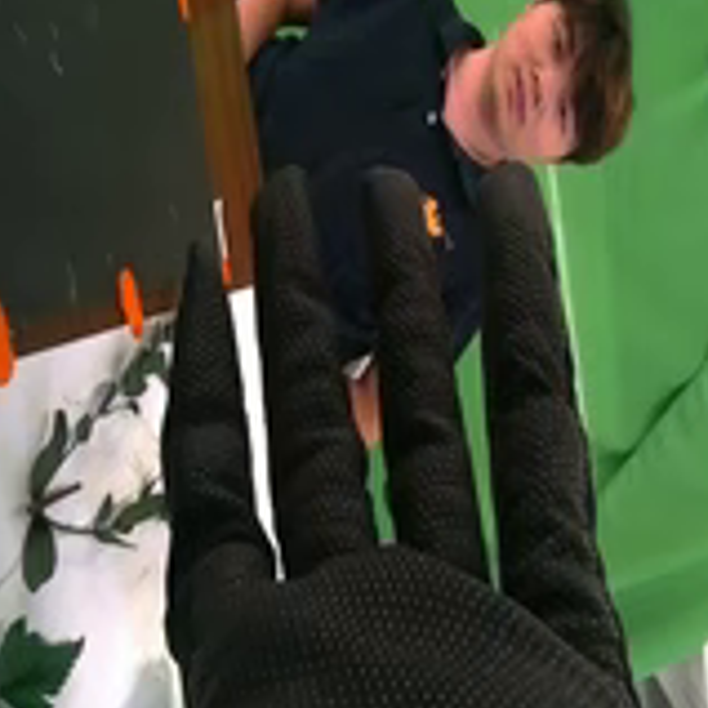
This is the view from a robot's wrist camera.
For the log: distance between point x=616, y=233 and point x=674, y=55 (feet)? Roughly 1.0 feet in a straight line.
whats closer to the camera point x=674, y=55 or point x=6, y=313 Point x=6, y=313 sits closer.
Work out how far point x=616, y=233 is from the camera's viewpoint. Use feet. Somewhere near 4.6 feet.
quick check: point x=674, y=478 or point x=104, y=514 closer to cam? Point x=104, y=514 is in front.
